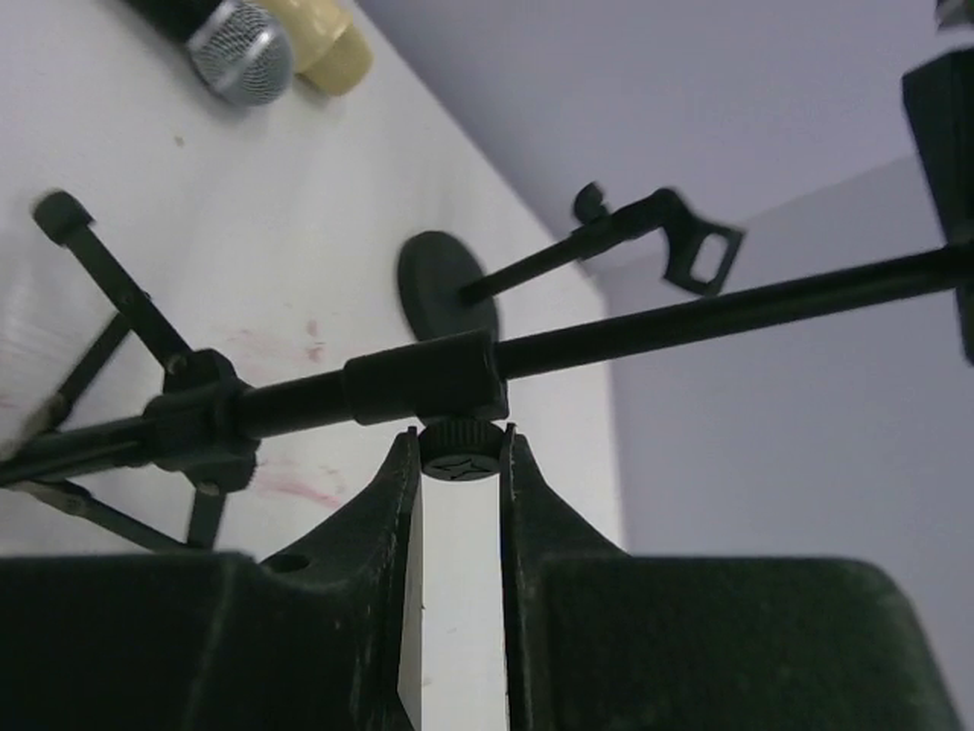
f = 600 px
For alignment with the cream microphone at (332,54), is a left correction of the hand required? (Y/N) Y
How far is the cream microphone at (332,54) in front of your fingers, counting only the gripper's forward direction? 12.4in
